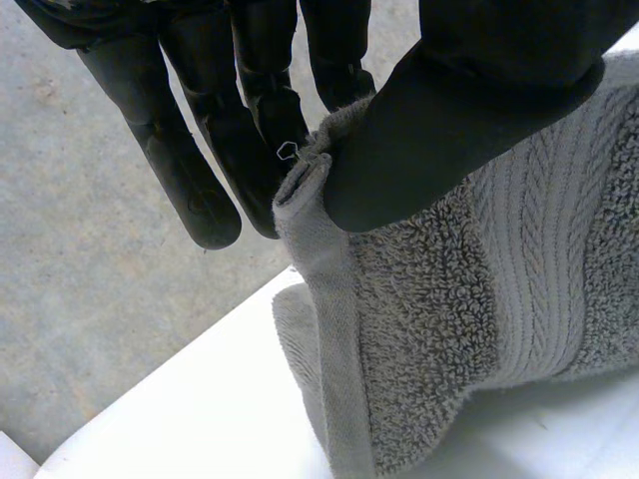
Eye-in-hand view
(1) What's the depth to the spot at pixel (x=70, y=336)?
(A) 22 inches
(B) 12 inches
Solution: A
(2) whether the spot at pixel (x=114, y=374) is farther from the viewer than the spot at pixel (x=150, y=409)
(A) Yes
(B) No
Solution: A
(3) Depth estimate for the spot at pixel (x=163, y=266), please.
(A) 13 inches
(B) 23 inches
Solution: B
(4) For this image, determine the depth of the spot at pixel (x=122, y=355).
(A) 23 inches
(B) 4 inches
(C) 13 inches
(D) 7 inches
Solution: A
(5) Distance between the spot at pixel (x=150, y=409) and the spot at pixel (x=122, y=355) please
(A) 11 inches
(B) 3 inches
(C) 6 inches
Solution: C
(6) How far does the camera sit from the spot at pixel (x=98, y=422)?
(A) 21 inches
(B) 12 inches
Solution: A
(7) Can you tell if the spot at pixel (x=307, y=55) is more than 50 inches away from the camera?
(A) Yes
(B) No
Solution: B
